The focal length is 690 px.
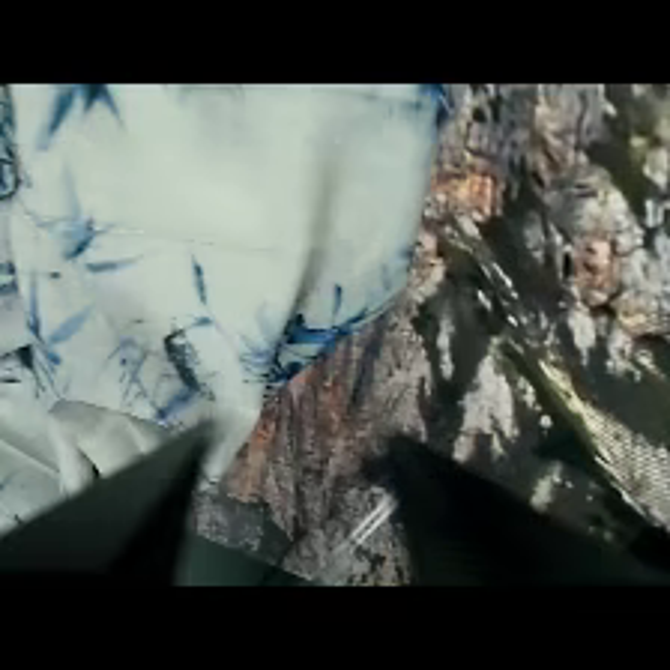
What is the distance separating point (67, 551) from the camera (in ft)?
0.345

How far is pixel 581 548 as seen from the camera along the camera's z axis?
0.098m

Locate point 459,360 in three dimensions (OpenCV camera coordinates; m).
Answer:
(0.082, -0.004, 0.334)

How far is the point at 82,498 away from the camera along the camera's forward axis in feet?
0.401

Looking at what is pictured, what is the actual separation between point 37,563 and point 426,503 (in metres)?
0.072

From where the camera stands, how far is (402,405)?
34.6 centimetres

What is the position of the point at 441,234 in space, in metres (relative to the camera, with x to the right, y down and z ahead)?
(0.073, -0.066, 0.335)

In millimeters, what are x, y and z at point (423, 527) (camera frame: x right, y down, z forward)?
(27, 33, 143)

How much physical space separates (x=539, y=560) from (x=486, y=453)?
0.235 m

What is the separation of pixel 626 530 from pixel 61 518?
256 mm

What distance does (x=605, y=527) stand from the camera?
29.5cm

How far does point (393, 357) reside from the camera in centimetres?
34.7

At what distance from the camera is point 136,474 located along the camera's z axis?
13.4 centimetres

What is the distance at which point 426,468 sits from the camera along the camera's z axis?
13.8cm

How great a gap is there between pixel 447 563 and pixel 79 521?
0.214ft

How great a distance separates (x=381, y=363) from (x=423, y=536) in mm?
209

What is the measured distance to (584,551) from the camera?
97 millimetres
